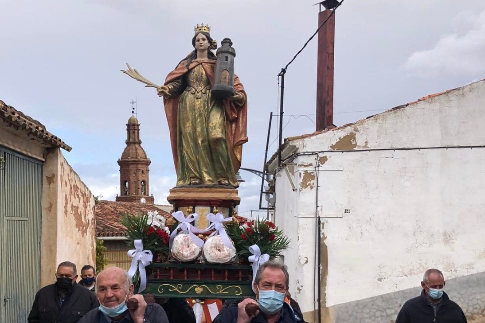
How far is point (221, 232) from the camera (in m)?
5.20
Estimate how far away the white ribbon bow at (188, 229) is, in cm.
521.1
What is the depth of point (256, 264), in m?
4.76
